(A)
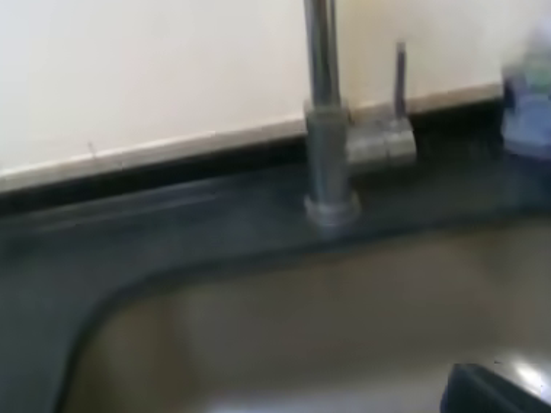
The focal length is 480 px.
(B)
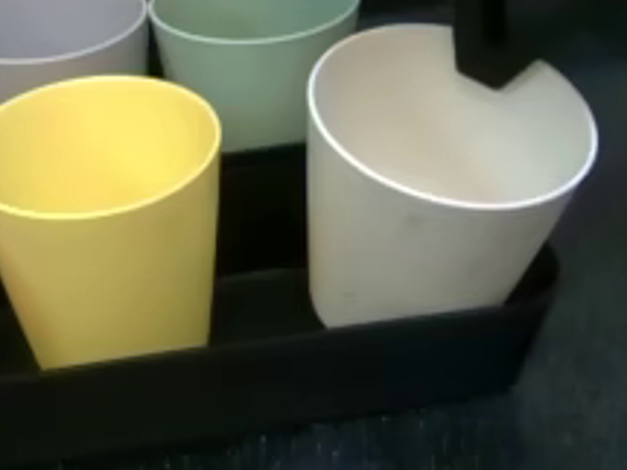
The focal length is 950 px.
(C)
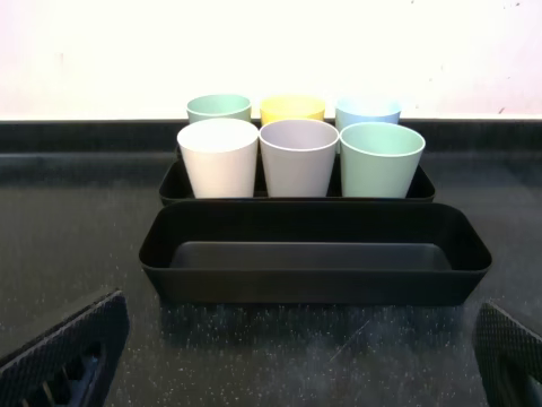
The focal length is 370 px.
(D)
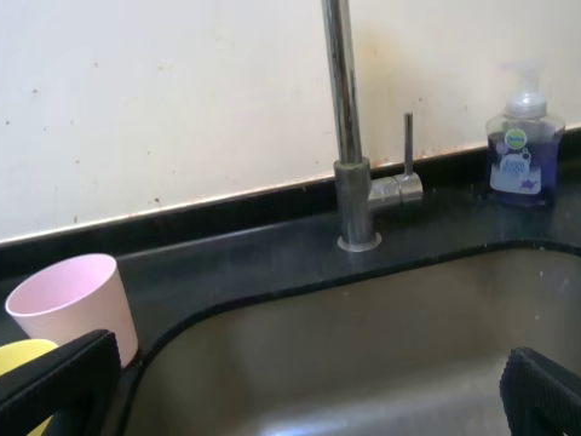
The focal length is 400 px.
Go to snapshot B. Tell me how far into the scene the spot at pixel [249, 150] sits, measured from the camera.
approx. 346 mm
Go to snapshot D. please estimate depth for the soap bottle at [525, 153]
approx. 319 mm
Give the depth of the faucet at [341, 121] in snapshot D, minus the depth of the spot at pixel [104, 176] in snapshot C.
-170 mm
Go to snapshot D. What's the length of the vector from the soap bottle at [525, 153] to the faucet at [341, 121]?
approx. 160 mm
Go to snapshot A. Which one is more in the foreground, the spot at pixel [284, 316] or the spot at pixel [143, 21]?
the spot at pixel [284, 316]
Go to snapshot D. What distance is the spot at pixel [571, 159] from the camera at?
approx. 374 mm
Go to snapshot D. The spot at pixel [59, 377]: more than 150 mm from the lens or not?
no
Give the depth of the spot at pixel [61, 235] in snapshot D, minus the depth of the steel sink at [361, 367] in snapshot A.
61 mm
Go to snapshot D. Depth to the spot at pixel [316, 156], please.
approx. 369 mm
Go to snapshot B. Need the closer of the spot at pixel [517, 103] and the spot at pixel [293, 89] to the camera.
the spot at pixel [517, 103]
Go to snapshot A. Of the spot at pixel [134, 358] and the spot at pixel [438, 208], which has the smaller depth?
the spot at pixel [134, 358]
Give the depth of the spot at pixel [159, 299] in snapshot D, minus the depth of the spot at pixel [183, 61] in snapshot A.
-176 mm
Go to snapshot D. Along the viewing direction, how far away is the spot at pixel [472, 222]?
approx. 326 mm
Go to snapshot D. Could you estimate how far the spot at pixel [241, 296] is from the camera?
approx. 301 mm
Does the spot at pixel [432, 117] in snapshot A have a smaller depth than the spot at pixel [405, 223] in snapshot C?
no
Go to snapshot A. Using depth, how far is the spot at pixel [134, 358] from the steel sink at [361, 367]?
approx. 145 mm
